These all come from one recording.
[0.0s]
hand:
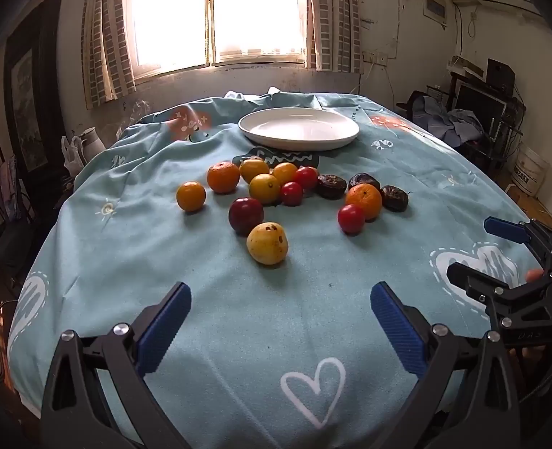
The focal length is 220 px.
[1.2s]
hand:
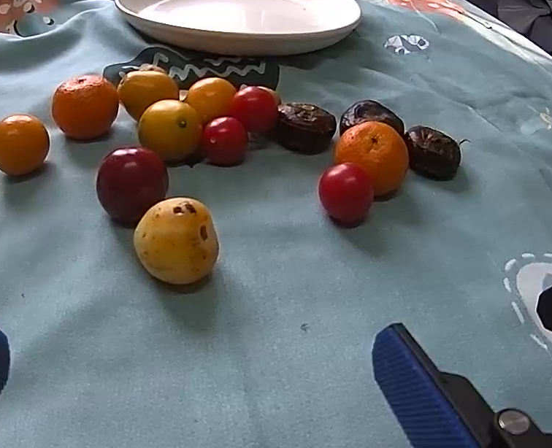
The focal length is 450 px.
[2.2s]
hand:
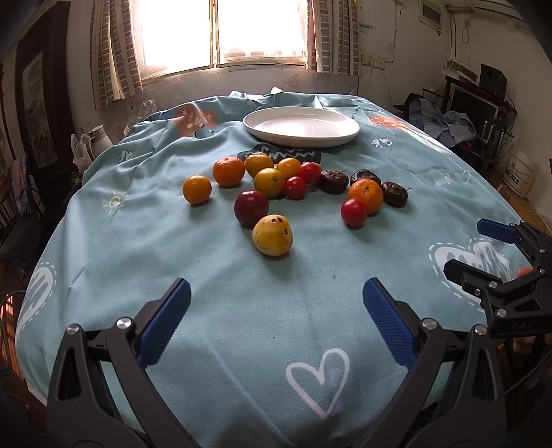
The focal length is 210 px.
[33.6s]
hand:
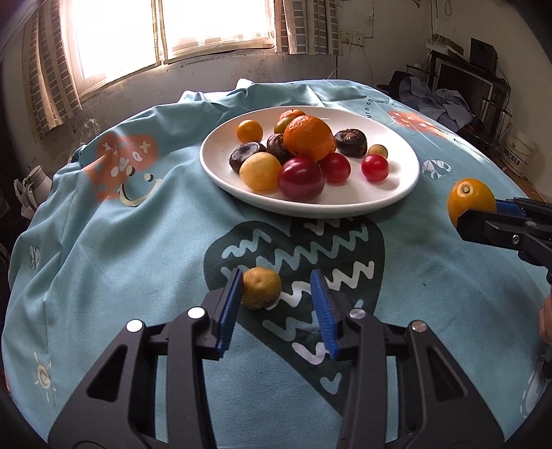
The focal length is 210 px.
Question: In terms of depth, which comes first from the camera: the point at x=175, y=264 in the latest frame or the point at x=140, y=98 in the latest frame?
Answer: The point at x=175, y=264 in the latest frame, by the look of it.

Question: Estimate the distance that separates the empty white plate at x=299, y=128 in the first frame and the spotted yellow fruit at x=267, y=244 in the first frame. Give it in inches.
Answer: Looks like 14.5 in.

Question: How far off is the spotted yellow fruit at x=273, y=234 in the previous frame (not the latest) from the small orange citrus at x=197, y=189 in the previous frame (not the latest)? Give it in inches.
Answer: It comes to 5.0 in.

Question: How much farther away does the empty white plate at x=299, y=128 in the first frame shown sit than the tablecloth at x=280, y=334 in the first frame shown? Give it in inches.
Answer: About 12.5 in.

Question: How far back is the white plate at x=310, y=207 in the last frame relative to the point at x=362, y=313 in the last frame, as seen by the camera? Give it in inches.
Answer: That's about 2.7 in.

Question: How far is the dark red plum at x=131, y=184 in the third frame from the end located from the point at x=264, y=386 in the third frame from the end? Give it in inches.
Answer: The distance is about 4.6 in.

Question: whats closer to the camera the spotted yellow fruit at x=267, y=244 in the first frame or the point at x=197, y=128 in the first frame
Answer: The spotted yellow fruit at x=267, y=244 in the first frame is nearer the lens.

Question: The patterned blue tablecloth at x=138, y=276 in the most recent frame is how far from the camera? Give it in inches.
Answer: Maybe 5.6 in.

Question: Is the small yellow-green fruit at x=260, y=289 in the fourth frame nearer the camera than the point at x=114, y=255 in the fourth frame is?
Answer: yes

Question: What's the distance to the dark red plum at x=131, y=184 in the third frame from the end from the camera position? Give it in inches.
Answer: Somewhere near 8.4 in.

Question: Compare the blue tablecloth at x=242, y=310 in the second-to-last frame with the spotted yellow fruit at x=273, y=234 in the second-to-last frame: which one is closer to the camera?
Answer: The blue tablecloth is nearer.

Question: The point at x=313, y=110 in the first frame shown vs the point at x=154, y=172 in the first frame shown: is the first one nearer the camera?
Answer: no

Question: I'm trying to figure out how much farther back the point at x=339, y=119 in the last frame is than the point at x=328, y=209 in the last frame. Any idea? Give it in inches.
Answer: 6.4 in farther.

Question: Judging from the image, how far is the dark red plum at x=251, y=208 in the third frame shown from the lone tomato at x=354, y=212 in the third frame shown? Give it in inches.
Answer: Close to 4.4 in.

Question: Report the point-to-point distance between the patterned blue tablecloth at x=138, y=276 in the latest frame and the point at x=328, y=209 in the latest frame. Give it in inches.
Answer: They're about 6.2 in apart.

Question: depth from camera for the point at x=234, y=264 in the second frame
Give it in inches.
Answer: Around 8.5 in.

